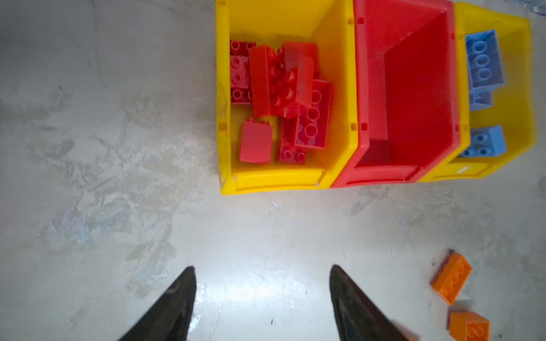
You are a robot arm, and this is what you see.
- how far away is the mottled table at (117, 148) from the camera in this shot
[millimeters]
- Around 195 millimeters.
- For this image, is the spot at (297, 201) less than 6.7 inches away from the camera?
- No.
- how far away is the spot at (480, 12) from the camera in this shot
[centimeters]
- Around 19.6 centimeters.
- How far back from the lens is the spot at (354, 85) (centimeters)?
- Around 17.0 centimeters.
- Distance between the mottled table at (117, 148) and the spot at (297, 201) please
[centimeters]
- Around 20.4 centimeters.
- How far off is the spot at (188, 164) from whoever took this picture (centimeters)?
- Around 21.1 centimeters.
